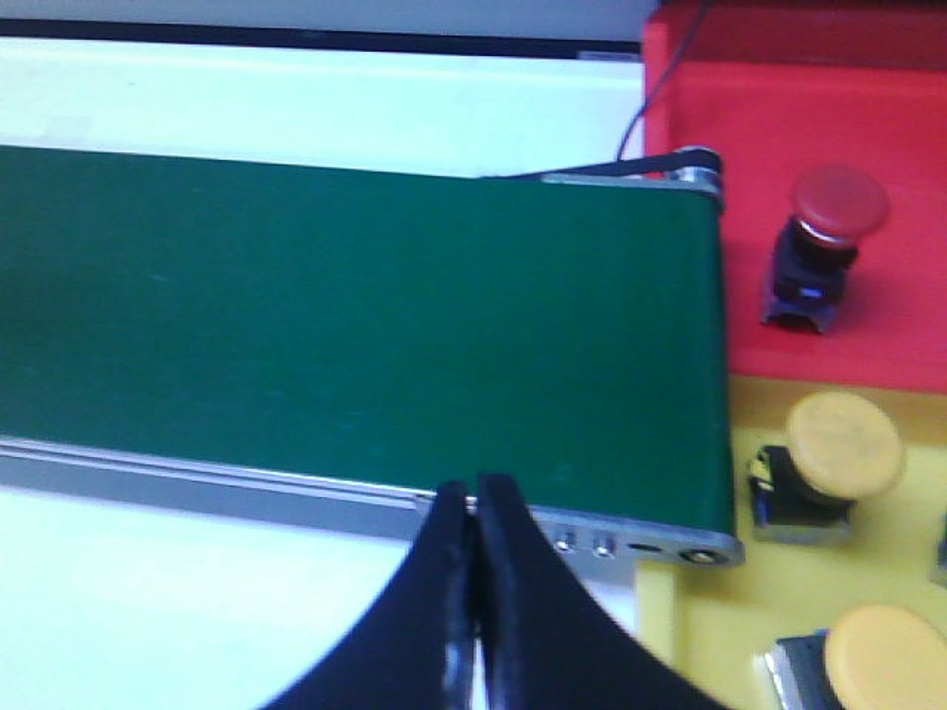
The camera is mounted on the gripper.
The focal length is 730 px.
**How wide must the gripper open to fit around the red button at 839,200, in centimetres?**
3.6 cm.

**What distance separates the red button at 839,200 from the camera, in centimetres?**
30.1 cm.

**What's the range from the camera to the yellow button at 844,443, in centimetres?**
24.9 cm.

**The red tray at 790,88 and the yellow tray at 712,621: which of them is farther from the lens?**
The red tray.

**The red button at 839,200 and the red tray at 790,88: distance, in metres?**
0.172 m.

